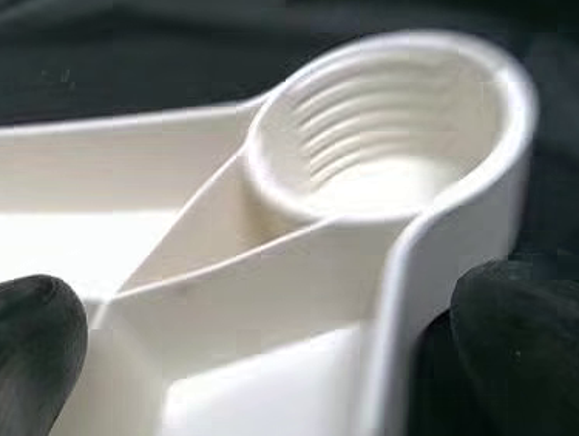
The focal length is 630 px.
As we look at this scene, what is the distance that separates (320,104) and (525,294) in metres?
0.07

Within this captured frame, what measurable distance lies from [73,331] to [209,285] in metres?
0.03

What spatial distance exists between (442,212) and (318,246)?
0.02 metres

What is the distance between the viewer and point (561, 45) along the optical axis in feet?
0.61

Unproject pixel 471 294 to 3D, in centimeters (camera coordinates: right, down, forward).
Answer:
(2.6, 1.1, 9.6)

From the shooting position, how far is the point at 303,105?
140 mm

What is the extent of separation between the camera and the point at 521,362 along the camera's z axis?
3.24 inches

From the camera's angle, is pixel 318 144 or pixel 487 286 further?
pixel 318 144

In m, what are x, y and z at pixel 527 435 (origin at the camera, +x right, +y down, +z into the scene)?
(0.029, 0.027, 0.080)

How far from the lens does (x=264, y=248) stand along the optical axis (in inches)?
4.58

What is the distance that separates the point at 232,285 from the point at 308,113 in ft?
0.14

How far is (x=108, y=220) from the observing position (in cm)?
18.2

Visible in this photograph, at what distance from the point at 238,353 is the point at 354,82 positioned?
62mm

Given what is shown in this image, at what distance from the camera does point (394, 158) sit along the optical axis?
142 mm

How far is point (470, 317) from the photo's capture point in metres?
0.10

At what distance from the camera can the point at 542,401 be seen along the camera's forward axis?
0.08 metres

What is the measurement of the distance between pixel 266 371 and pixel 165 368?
2.1 centimetres

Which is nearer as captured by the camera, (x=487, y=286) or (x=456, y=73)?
(x=487, y=286)

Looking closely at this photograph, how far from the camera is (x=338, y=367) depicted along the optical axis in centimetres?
12.4

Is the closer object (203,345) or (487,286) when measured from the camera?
(487,286)

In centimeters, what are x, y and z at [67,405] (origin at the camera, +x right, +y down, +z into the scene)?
(-4.1, 3.4, 11.1)
